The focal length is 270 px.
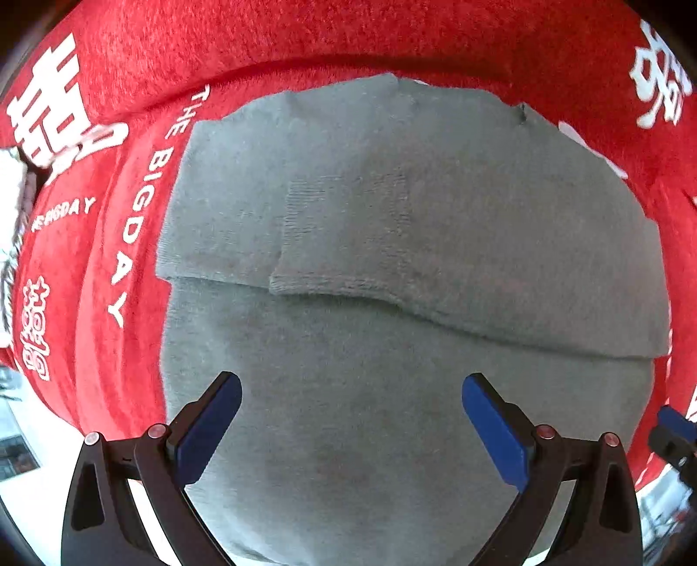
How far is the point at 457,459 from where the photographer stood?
12.2 cm

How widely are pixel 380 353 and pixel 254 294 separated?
0.078m

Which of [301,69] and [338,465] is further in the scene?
[301,69]

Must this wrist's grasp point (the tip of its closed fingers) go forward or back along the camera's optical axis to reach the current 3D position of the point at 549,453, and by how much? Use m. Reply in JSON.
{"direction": "back", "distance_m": 0.081}

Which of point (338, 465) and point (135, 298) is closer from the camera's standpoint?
point (338, 465)

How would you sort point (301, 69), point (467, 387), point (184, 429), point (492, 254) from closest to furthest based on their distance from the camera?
point (184, 429) < point (467, 387) < point (492, 254) < point (301, 69)

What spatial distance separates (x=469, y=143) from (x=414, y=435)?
0.620 ft

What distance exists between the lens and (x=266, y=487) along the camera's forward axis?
0.422ft

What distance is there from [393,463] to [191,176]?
241mm

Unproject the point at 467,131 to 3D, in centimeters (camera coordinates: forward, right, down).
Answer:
(15.5, 8.7, -12.1)

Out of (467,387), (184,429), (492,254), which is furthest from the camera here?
(492,254)

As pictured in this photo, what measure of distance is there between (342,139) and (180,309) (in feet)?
0.524

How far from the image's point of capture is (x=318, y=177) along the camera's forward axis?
158 mm

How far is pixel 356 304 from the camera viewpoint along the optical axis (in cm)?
14.2

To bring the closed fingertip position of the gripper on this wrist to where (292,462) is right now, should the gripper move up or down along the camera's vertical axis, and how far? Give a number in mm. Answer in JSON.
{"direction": "down", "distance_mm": 60}

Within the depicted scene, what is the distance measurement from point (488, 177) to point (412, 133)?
60mm

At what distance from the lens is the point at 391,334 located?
137 mm

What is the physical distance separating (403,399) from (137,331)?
0.684ft

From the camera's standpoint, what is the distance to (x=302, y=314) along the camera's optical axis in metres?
0.144

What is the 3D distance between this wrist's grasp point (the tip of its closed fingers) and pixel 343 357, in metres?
0.008

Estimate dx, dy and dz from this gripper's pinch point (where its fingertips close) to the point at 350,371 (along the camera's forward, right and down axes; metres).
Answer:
(0.005, 0.002, 0.004)

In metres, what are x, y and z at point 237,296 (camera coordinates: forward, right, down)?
(0.150, -0.066, 0.000)

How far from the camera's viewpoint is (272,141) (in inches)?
6.66

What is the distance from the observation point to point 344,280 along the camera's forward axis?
0.141 meters

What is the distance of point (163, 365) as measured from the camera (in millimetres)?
151

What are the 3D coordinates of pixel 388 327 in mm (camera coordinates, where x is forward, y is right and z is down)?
(138, 21, 16)

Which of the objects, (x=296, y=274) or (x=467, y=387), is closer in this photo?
(x=467, y=387)
